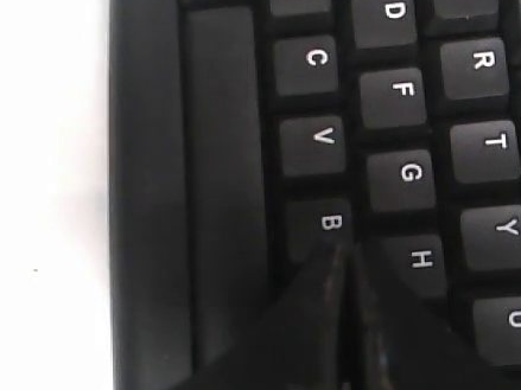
remaining TCP advance to the keyboard at (458, 78) = 3.1 centimetres.
Wrist-cam up/down from the gripper's centerline toward the keyboard at (458, 78) = Up.
L/R of the keyboard at (458, 78) w.r.t. gripper = Right.
